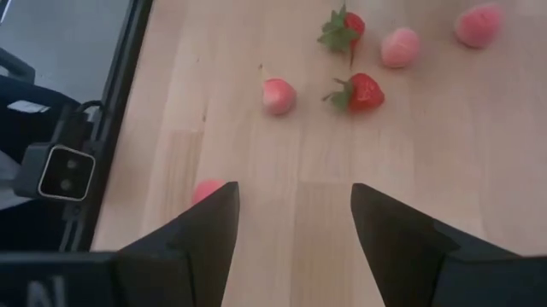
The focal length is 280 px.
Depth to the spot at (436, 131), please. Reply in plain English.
The spot at (436, 131) sits 23.0 cm from the camera.
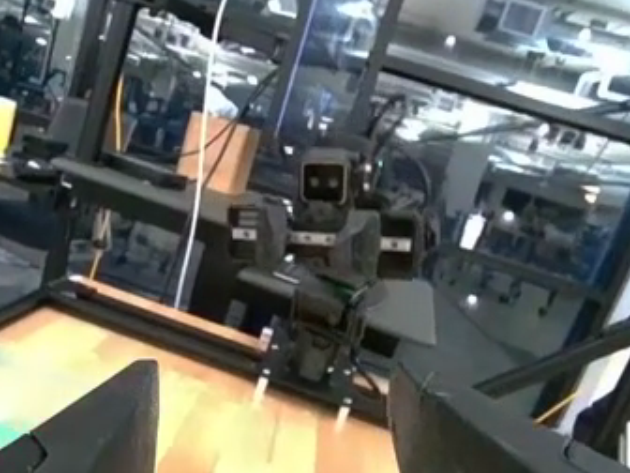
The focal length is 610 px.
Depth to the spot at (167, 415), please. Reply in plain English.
The spot at (167, 415) sits 60.9 cm from the camera.
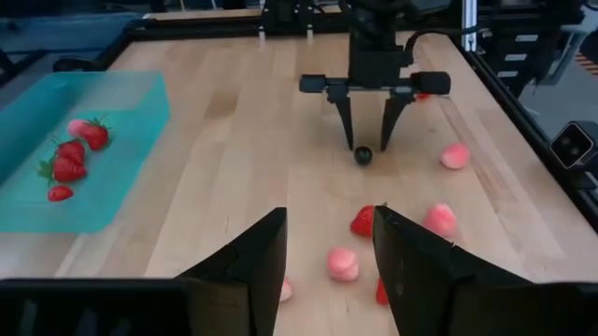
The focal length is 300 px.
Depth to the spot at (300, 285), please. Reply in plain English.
The spot at (300, 285) sits 27.3 cm from the camera.
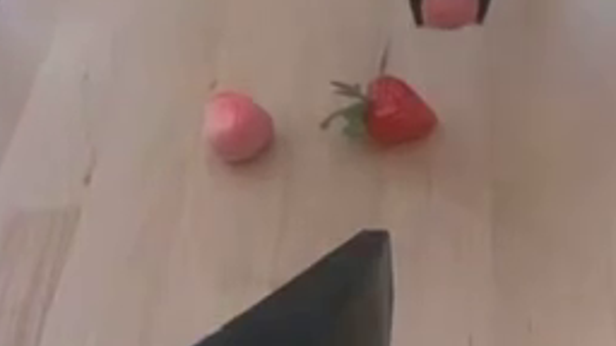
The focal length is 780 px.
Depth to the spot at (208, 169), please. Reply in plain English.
The spot at (208, 169) sits 38.6 cm from the camera.
